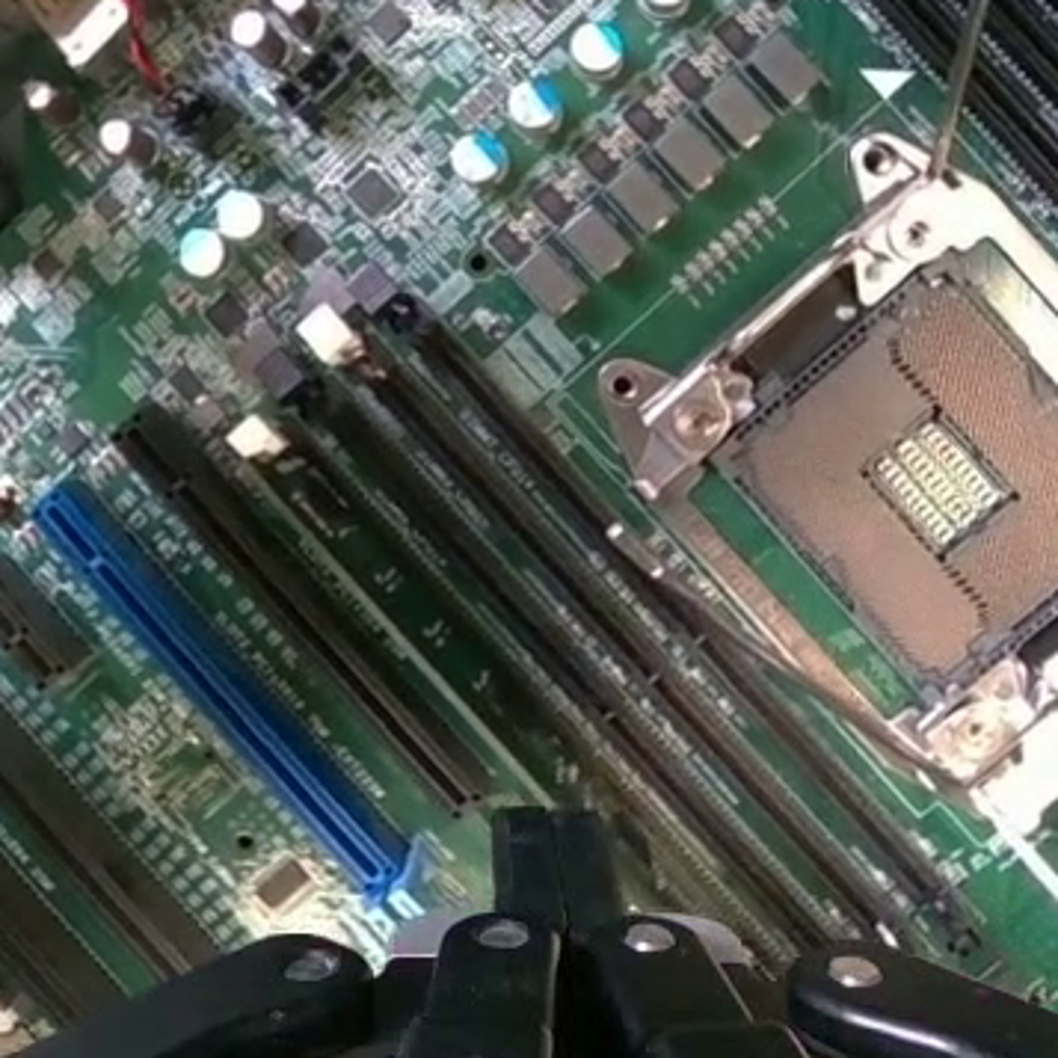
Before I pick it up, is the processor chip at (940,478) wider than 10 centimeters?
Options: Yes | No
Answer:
No
